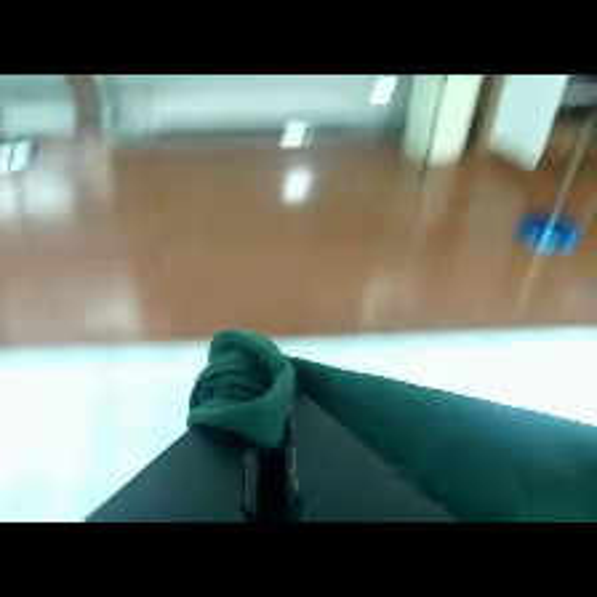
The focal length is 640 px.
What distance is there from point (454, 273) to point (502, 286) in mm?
76

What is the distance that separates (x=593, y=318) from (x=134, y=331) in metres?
0.679

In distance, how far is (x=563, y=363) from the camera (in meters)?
0.874

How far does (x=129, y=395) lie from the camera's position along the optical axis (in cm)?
83.1

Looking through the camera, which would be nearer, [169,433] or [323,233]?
[169,433]

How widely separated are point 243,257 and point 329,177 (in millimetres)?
309

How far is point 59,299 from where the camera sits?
0.964 metres

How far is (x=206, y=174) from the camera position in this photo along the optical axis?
1245 mm

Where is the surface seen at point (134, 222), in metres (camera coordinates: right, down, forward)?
(-0.251, -0.151, 1.118)

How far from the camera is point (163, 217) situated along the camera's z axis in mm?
1129

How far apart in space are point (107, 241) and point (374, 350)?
488mm

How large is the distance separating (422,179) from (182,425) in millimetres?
726

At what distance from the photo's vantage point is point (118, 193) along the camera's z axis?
1.189 metres

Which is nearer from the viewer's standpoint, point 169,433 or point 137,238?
point 169,433

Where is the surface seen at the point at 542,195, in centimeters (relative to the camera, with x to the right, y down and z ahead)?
(50.1, -21.5, 121.4)

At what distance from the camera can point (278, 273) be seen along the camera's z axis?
3.352 feet

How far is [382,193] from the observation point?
47.73 inches

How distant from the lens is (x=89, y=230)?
43.22 inches

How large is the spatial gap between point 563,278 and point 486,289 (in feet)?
0.442

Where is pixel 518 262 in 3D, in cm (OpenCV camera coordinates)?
(39.6, -7.7, 105.6)
